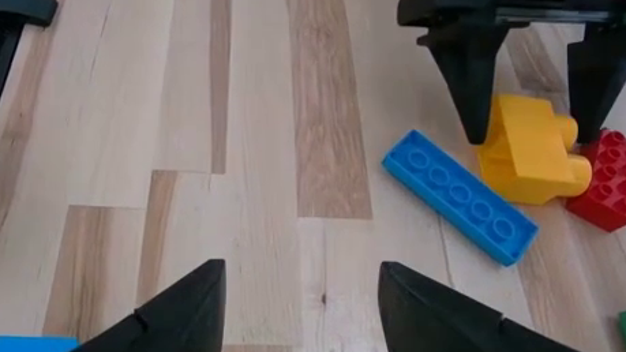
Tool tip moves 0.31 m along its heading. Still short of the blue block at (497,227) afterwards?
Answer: Nope
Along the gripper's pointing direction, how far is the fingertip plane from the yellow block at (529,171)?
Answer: 0.157 m
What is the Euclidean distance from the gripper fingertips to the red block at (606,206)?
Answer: 0.260 m
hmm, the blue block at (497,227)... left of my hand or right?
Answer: Right
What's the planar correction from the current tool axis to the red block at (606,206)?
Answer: Right by 0.202 m, down by 0.042 m
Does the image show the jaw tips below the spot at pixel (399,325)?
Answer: Nope
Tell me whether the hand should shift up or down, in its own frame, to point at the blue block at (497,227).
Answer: Down
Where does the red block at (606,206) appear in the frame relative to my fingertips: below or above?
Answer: Above
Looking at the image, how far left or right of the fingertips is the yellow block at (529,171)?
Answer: Right by 0.149 m
